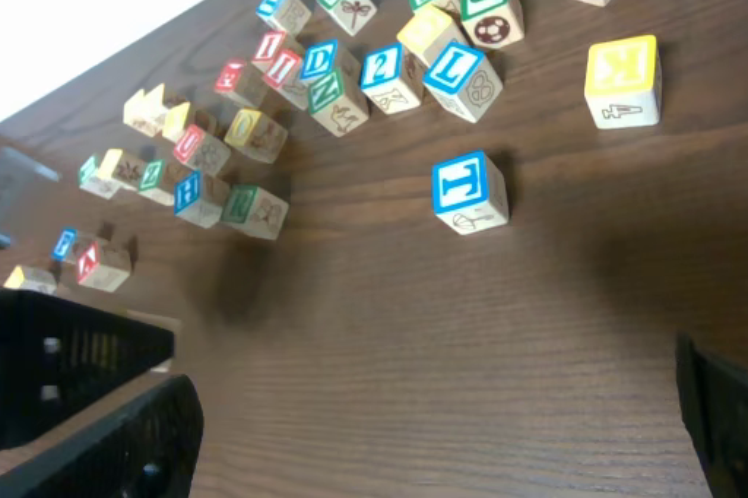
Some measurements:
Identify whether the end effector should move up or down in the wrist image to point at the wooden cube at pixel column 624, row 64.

To face the wooden cube at pixel column 624, row 64 head-on, the arm should shift in its camera frame up.

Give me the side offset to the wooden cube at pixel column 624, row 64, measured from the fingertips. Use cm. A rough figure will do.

The lateral shift required before the jaws line up with the wooden cube at pixel column 624, row 64 is 9 centimetres right.

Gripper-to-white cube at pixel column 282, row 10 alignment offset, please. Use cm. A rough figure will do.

The gripper is lined up with the white cube at pixel column 282, row 10 once it moves 13 centimetres left and 8 centimetres up.

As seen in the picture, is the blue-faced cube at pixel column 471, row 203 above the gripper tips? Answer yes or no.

Yes.

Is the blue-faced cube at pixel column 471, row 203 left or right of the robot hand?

The blue-faced cube at pixel column 471, row 203 lies to the gripper's right.

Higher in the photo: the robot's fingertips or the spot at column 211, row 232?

The spot at column 211, row 232 is higher in the photo.

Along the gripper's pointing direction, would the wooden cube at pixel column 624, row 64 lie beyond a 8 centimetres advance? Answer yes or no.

Yes

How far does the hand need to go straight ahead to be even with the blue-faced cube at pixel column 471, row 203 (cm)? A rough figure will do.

Only counting the approach direction, the blue-faced cube at pixel column 471, row 203 is forward of the fingertip plane by 15 centimetres.

